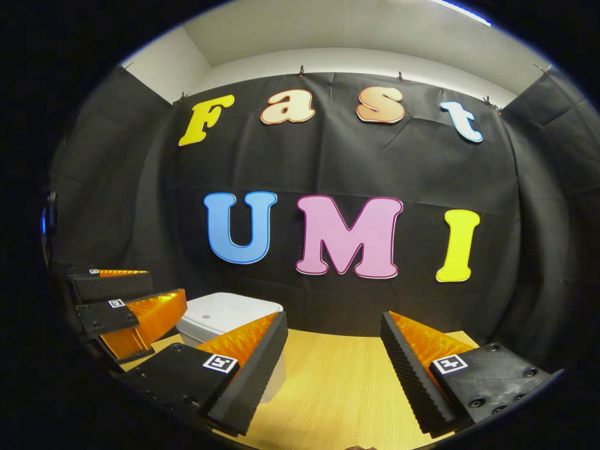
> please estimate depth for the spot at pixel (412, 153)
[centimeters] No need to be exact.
Looks like 60 centimeters.
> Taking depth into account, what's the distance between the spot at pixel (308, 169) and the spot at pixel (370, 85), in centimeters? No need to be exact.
They're about 57 centimeters apart.
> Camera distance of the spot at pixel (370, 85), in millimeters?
Around 653 millimeters.
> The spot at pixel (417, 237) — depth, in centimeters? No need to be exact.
59 centimeters.
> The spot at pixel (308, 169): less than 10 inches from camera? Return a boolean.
False
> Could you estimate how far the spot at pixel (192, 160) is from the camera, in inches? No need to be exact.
Its depth is about 31 inches.
